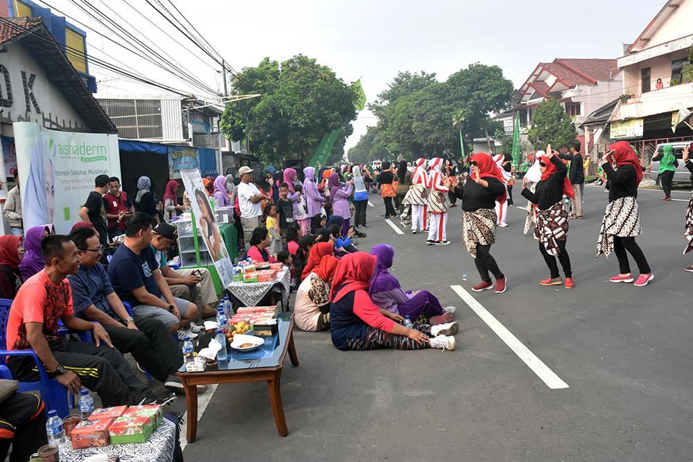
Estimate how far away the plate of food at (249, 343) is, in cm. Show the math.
Edges: (233, 337), (263, 342)
Real size ≈ 25.7 cm
Size in the image = √((263 - 233)² + (342 - 337)²) = 30 px
Focal length ≈ 520 px
Distance = focal length × real size / size in the image = 520 × 25.7 / 30 = 445.5 cm
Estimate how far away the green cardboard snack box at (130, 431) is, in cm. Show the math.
Edges: (109, 429), (157, 426)
Real size ≈ 28.2 cm
Size in the image = √((157 - 109)² + (429 - 426)²) = 48 px
Distance = focal length × real size / size in the image = 520 × 28.2 / 48 = 305.5 cm
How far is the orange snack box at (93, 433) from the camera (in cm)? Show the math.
Edges: (73, 448), (114, 418)
Real size ≈ 29.9 cm
Size in the image = √((114 - 73)² + (448 - 418)²) = 51 px
Distance = focal length × real size / size in the image = 520 × 29.9 / 51 = 304.9 cm
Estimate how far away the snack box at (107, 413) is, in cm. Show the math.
Edges: (89, 415), (125, 410)
Real size ≈ 22.5 cm
Size in the image = √((125 - 89)² + (415 - 410)²) = 36 px
Distance = focal length × real size / size in the image = 520 × 22.5 / 36 = 325.0 cm
